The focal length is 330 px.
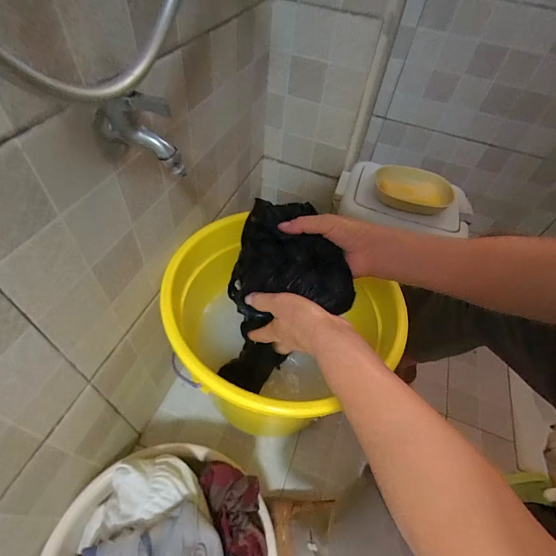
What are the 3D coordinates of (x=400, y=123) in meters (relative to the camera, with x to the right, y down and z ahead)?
(0.356, -0.449, 0.956)

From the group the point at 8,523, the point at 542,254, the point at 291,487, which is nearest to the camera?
the point at 542,254

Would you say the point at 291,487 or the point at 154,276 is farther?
the point at 291,487

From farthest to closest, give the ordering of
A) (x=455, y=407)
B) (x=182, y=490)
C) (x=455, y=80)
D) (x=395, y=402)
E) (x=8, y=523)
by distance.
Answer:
(x=455, y=80) > (x=455, y=407) > (x=182, y=490) > (x=8, y=523) > (x=395, y=402)

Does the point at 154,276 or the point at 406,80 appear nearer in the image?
the point at 154,276

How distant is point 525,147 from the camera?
887mm

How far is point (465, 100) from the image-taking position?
0.856m

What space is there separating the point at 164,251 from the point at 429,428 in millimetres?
410

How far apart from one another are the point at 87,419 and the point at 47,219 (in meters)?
0.304

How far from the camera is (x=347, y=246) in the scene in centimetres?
36.8

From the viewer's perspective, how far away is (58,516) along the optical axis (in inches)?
18.04

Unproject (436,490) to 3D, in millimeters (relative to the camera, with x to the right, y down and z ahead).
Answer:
(98, 131, 203)

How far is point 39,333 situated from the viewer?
12.83 inches

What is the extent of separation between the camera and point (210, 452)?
0.548 metres

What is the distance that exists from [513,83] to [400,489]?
97.2 cm

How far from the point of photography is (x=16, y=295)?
0.286m

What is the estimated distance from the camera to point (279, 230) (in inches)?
14.71

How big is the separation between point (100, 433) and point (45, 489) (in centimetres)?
9.3

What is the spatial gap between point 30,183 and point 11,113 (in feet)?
0.171

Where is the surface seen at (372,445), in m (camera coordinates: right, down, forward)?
(0.070, 0.123, 0.242)

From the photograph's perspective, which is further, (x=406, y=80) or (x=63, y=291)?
(x=406, y=80)

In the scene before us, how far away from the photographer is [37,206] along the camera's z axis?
27.5cm

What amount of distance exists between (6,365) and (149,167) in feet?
0.831
